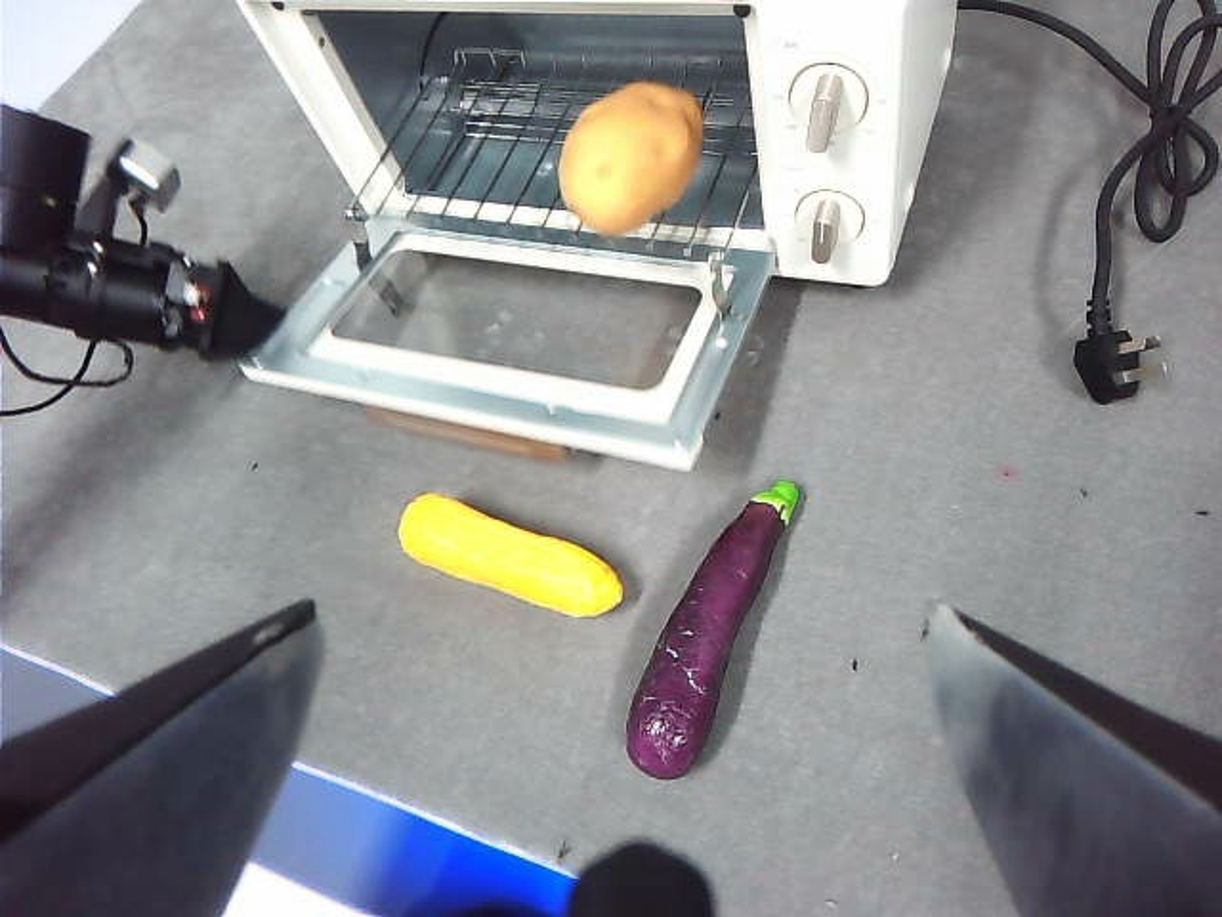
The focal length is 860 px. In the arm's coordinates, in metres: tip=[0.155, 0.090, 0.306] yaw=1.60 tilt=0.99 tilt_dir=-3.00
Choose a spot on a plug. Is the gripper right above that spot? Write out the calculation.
Plug: at (1119, 358)
Spot straight below the gripper: (731, 901)
Error right in the picture ≈ 0.215 m
Error up in the picture ≈ 0.238 m
Picture right, in the arm's axes = (cos(yaw), sin(yaw)) = (cos(1.60), sin(1.60)) = (-0.029, 1.000)
Picture up, in the arm's axes = (-sin(yaw), cos(yaw)) = (-1.000, -0.029)
Move = error right × picture right + error up × picture up = 0.215 × (-0.029, 1.000) + 0.238 × (-1.000, -0.029) = (-0.244, 0.208) m
New position = tip + move = (0.155, 0.090) + (-0.244, 0.208) = (-0.089, 0.298) m
Distance to move = √((-0.244)² + 0.208²) = 0.321 m
Lined up (within 0.02 m)? 0.321 ≥ 0.02, so no
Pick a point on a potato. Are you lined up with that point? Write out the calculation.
Potato: at (632, 157)
Spot straight below the gripper: (731, 901)
Error right in the picture ≈ -0.022 m
Error up in the picture ≈ 0.322 m
Picture right, in the arm's axes = (cos(yaw), sin(yaw)) = (cos(1.60), sin(1.60)) = (-0.029, 1.000)
Picture up, in the arm's axes = (-sin(yaw), cos(yaw)) = (-1.000, -0.029)
Move = error right × picture right + error up × picture up = -0.022 × (-0.029, 1.000) + 0.322 × (-1.000, -0.029) = (-0.321, -0.031) m
New position = tip + move = (0.155, 0.090) + (-0.321, -0.031) = (-0.166, 0.059) m
Distance to move = √((-0.321)² + (-0.031)²) = 0.322 m
Lined up (within 0.02 m)? 0.322 ≥ 0.02, so no
